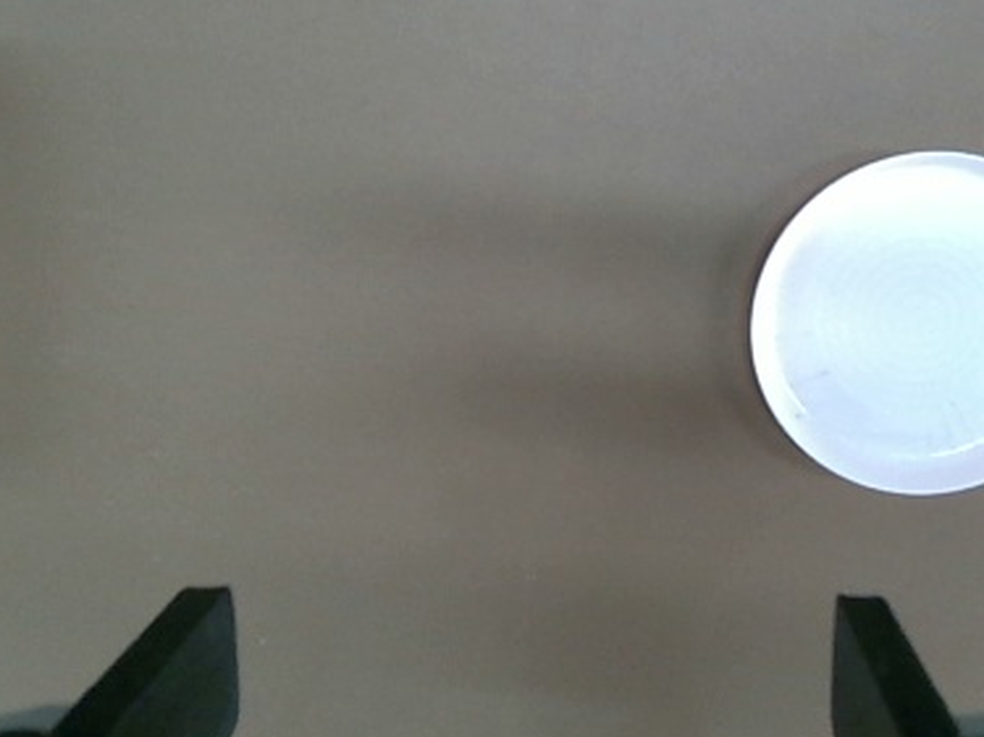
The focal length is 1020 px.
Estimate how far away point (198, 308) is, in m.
0.560
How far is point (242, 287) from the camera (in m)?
0.557
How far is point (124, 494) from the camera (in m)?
0.583
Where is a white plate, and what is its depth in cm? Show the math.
Position in the image: (930, 318)
Edge pixels: (928, 153), (928, 494)
Size in the image = 494 − 153 = 341 px
Real size ≈ 18.6 cm
Depth = focal length × real size ÷ size in the image = 1020 × 18.6 ÷ 341 = 55.6 cm
